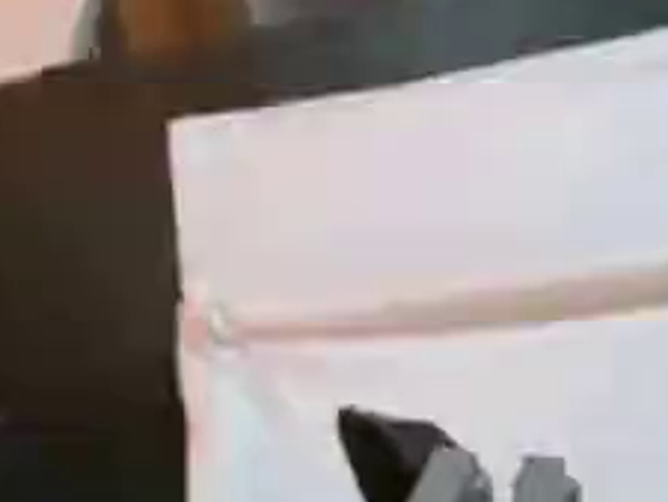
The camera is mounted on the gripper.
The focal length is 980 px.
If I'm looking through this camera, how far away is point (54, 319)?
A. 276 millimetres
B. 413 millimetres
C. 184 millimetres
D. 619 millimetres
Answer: B
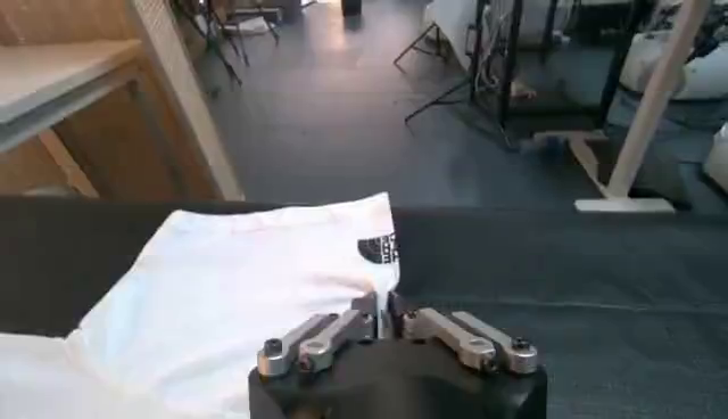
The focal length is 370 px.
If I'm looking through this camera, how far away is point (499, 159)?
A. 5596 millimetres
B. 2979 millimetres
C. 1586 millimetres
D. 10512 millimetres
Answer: C
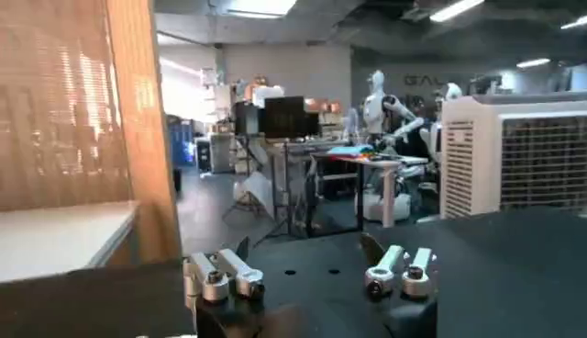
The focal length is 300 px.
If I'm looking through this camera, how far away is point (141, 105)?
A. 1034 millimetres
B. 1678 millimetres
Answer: A
